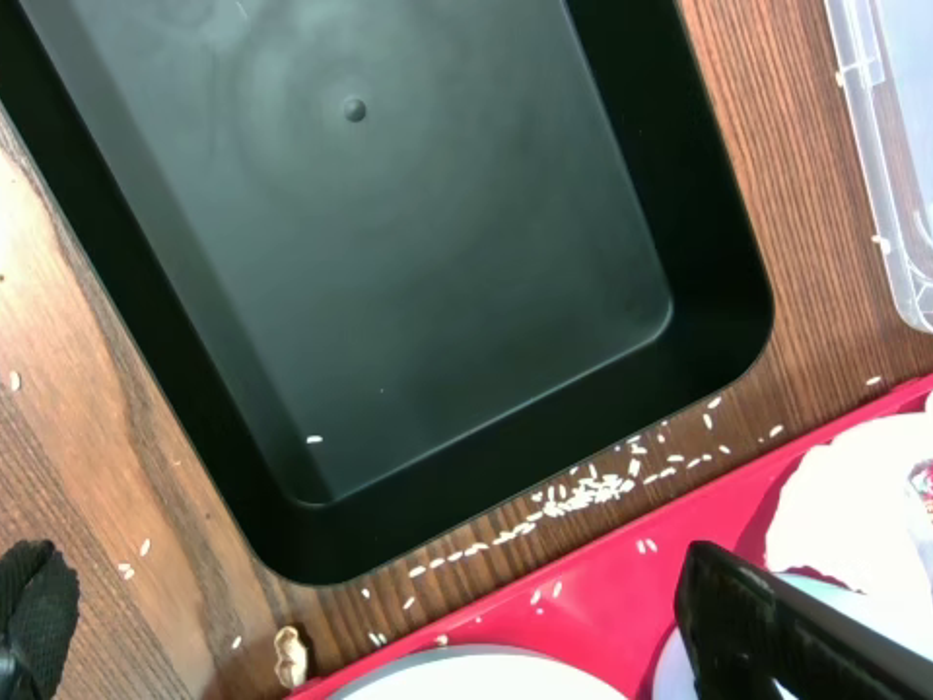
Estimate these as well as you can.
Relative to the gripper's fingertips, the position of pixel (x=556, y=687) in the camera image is lower.
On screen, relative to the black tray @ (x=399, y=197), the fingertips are lower.
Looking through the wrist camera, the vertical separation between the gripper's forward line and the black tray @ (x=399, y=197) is 2 cm up.
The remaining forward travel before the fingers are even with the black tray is 15 cm.
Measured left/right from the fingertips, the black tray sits 1 cm right.
